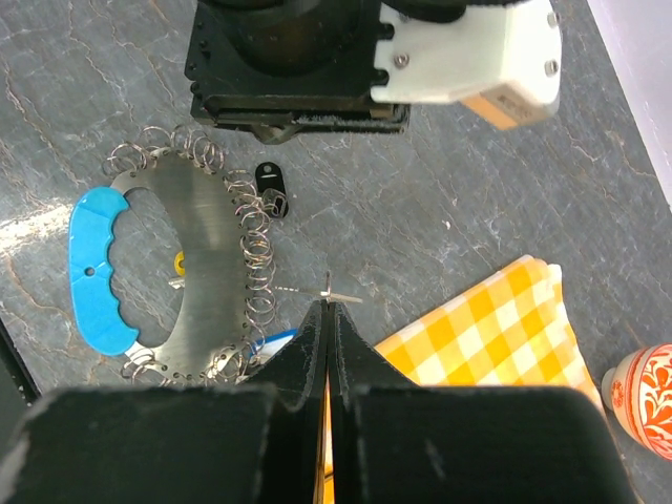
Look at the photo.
measured depth of the point at (32, 314) (centimeters) = 26
sensor-to-curved cyan strap at (100, 264) distance (centimeters) = 28
distance the orange-and-white checked cloth at (494, 316) to the curved cyan strap at (100, 264) (centimeters) = 34
the orange-and-white checked cloth at (494, 316) depth (centimeters) = 40
the point at (466, 224) compared to the point at (284, 47), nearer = point at (284, 47)
the point at (434, 86) distance to camera (centimeters) = 15
